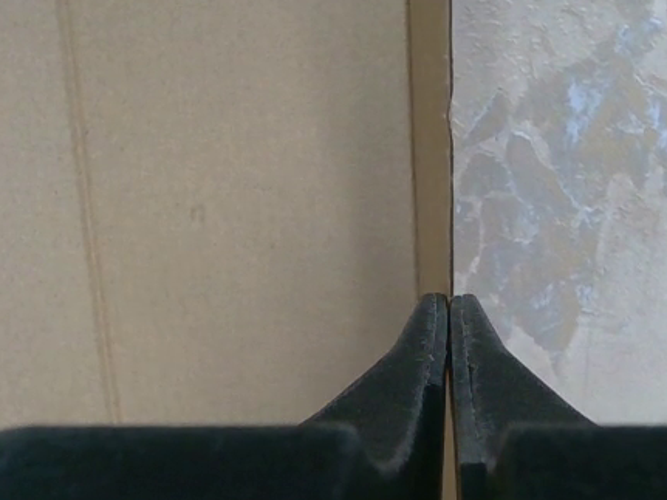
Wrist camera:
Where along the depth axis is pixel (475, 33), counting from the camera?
I'd say 21.1cm.
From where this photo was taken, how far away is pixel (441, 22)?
Somewhere near 19.3cm.
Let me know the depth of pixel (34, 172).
Roughly 19.3cm from the viewpoint.
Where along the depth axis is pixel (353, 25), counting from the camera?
Looks like 19.0cm.
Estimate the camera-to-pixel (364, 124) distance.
Close to 19.5cm.
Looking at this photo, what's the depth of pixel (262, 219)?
19.8cm or so.
